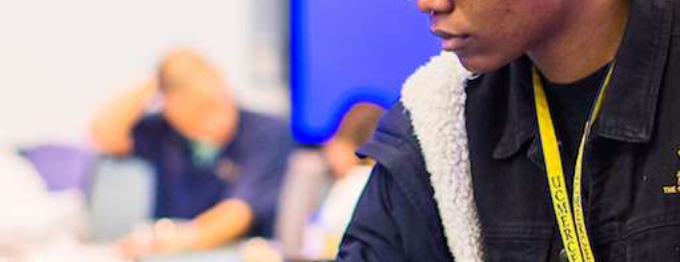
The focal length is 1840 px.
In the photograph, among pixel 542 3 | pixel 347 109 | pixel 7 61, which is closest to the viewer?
pixel 542 3

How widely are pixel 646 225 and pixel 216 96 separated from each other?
446 cm

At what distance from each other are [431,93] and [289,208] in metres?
3.81

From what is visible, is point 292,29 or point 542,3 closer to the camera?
point 542,3

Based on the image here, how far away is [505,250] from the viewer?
1901mm

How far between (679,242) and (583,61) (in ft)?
0.71

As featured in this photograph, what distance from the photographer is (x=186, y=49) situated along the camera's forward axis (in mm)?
6330

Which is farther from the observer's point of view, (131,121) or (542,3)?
(131,121)

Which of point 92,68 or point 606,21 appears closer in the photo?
point 606,21

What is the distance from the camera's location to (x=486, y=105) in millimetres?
1939

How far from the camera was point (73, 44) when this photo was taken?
6701 mm

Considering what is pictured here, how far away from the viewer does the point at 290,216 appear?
5725mm

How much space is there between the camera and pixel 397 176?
6.39ft

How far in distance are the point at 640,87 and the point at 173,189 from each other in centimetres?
476

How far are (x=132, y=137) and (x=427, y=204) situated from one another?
478cm

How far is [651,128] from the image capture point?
70.0 inches

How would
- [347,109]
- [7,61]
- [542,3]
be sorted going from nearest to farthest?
[542,3]
[347,109]
[7,61]

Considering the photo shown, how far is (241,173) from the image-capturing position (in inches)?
242

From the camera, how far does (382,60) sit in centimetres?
720

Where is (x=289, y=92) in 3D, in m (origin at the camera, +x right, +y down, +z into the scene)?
(-0.20, -0.15, 7.19)

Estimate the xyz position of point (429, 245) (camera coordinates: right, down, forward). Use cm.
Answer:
(9, 12, 193)

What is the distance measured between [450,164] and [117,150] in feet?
15.8

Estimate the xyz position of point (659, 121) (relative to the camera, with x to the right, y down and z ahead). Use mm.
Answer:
(310, -9, 1794)
